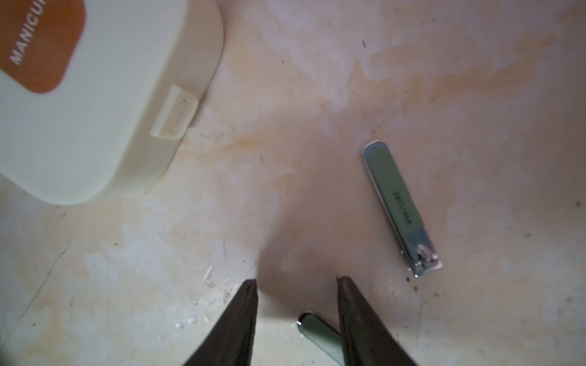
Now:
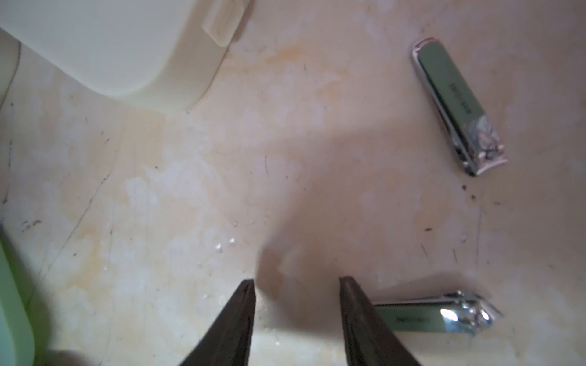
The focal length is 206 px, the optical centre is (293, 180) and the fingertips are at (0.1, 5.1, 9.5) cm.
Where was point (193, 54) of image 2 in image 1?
[144, 156]
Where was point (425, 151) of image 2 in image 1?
[373, 244]
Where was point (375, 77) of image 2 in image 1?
[328, 173]
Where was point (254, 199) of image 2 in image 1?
[213, 280]
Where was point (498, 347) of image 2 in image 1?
out of view
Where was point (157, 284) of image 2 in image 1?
[120, 355]
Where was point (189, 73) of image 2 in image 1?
[143, 168]
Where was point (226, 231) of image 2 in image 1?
[187, 308]
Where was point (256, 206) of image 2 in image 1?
[216, 286]
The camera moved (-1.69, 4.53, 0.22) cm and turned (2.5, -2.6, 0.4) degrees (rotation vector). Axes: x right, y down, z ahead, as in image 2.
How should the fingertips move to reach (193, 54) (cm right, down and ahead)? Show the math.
Match in image 1: (144, 156)
Lens distortion: small
With the camera's turn undone = (144, 156) rotated by (-2.5, 2.6, -0.4) degrees = (158, 167)
Disparity in y = 167 - 54 = 113 px
Pixels from centre = 167 - 180 = -13 px
Depth = (focal length * move down - pixels from centre * move ahead) / disparity = (206 * 4.53 - (-13) * 0.22) / 113 = (933.18 - (-2.86)) / 113 = 936.04 / 113 = 8.3 cm
Right of the camera ~ -4.0 cm
Down from the camera ~ -4.8 cm
From the fingertips = (right, down, depth) - fingertips = (-4.0, -4.8, 8.3) - (0.1, 5.1, 9.5) = (-4.1, -9.9, -1.2) cm
Would the fingertips close on that exact spot? no
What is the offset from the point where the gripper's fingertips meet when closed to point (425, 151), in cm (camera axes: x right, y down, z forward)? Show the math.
Match in image 1: (373, 244)
Lens distortion: small
With the camera's turn undone = (373, 244) rotated by (-2.5, 2.6, -0.4) degrees = (386, 255)
Disparity in y = 255 - 151 = 104 px
Pixels from centre = 255 - 180 = 75 px
Depth = (focal length * move down - pixels from centre * move ahead) / disparity = (206 * 4.53 - 75 * 0.22) / 104 = (933.18 - 16.5) / 104 = 916.68 / 104 = 8.8 cm
Right of the camera = (x - centre x) * depth / focal length = (425 - 293) * 8.8 / 206 = 5.6 cm
Down from the camera = (y - centre y) * depth / focal length = (151 - 180) * 8.8 / 206 = -1.2 cm
From the fingertips = (right, down, depth) - fingertips = (5.6, -1.2, 8.8) - (0.1, 5.1, 9.5) = (5.5, -6.3, -0.7) cm
Would the fingertips close on that exact spot? no
